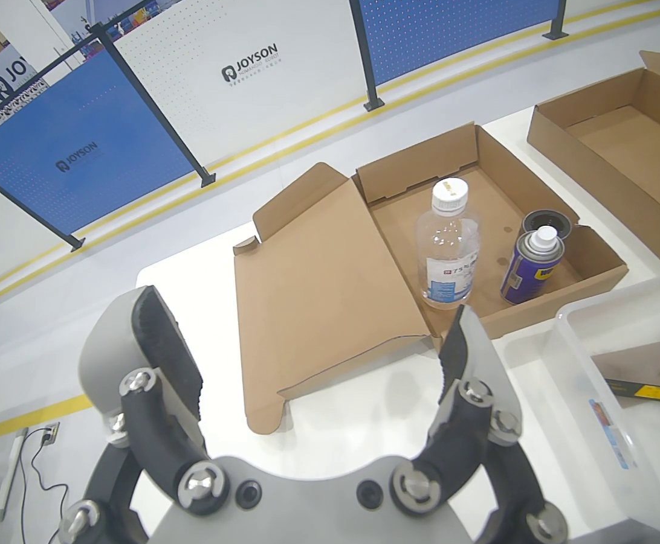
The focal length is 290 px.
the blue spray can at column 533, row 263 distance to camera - 12 inches.
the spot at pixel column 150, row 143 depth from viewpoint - 84 inches.
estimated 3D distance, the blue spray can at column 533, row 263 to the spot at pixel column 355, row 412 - 10 inches.
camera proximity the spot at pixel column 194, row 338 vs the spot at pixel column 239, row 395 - The spot at pixel column 239, row 395.
